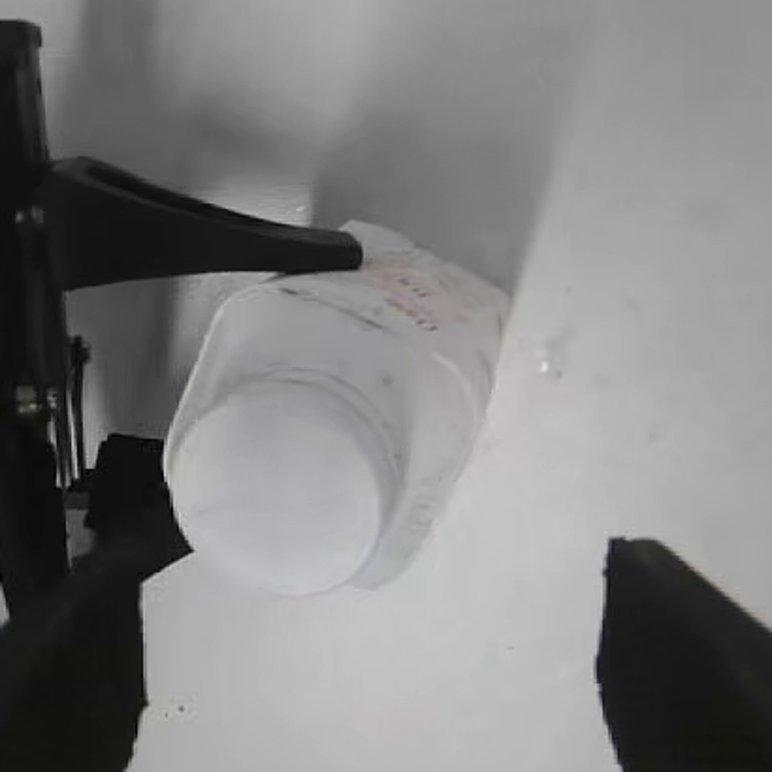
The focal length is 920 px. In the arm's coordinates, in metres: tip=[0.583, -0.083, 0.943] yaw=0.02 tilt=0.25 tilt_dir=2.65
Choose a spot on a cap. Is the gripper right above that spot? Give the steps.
Cap: at (281, 481)
Where the gripper would land: (438, 453)
Gap right in the picture ≈ -0.025 m
Gap up in the picture ≈ 0.001 m
Picture right, in the arm's axes = (cos(yaw), sin(yaw)) = (cos(0.02), sin(0.02)) = (1.000, 0.020)
Picture up, in the arm's axes = (-sin(yaw), cos(yaw)) = (-0.020, 1.000)
Move = gap right × picture right + gap up × picture up = -0.025 × (1.000, 0.020) + 0.001 × (-0.020, 1.000) = (-0.025, 0.001) m
Target = tip + move = (0.583, -0.083) + (-0.025, 0.001) = (0.558, -0.082) m
Distance to move = √((-0.025)² + 0.001²) = 0.025 m
Lined up (within 0.02 m)? 0.025 ≥ 0.02, so no
